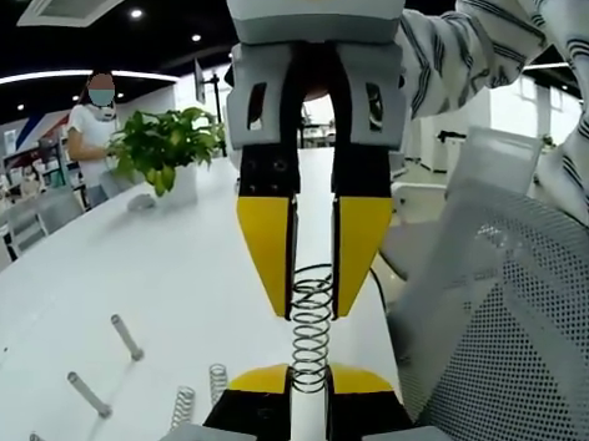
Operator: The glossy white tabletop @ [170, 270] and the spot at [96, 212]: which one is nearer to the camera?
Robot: The glossy white tabletop @ [170, 270].
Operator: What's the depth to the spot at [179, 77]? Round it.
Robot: 5.09 m.
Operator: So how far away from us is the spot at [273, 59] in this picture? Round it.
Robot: 0.11 m.
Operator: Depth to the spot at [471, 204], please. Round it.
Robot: 0.20 m.
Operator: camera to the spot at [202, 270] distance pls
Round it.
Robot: 0.40 m.
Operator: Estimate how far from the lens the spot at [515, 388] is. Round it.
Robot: 0.10 m.
